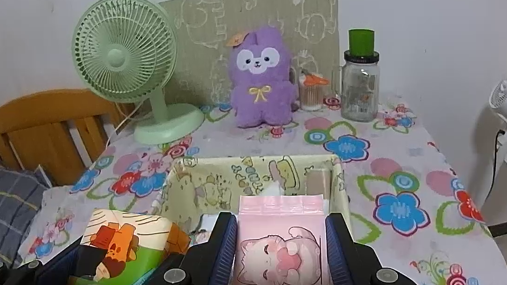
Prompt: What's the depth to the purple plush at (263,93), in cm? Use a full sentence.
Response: Looking through the camera, the purple plush at (263,93) is about 56.3 cm away.

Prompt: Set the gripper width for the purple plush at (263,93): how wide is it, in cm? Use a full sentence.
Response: From the image, the width of the purple plush at (263,93) is estimated at 12.4 cm.

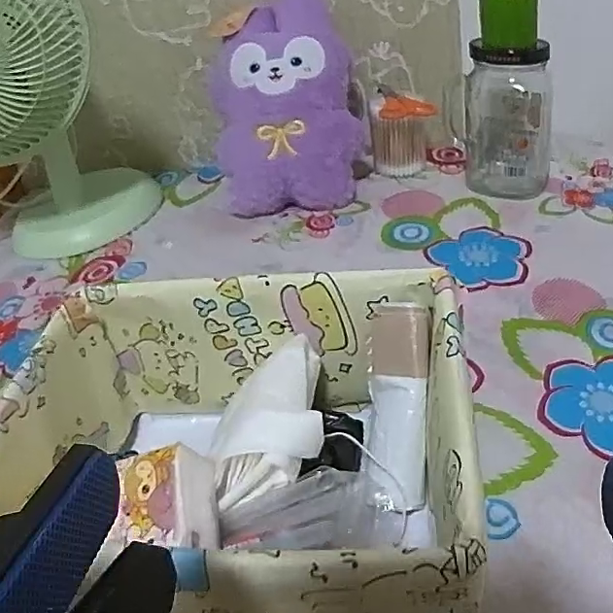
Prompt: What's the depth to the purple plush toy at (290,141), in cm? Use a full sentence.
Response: Looking through the camera, the purple plush toy at (290,141) is about 51.5 cm away.

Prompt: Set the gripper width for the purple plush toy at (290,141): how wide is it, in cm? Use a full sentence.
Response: From the image, the width of the purple plush toy at (290,141) is estimated at 12.1 cm.

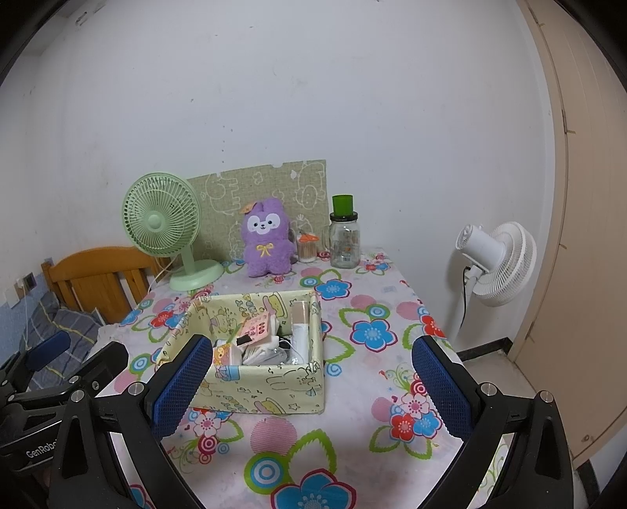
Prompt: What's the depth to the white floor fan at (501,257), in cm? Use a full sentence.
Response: Looking through the camera, the white floor fan at (501,257) is about 56.1 cm away.

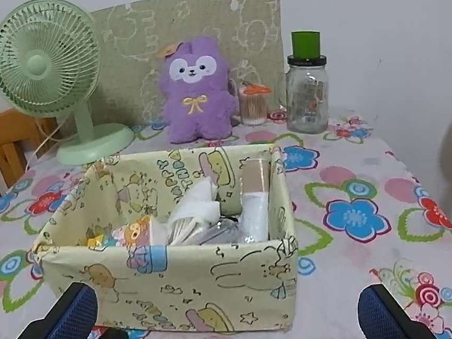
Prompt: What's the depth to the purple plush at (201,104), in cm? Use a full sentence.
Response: Looking through the camera, the purple plush at (201,104) is about 56.1 cm away.

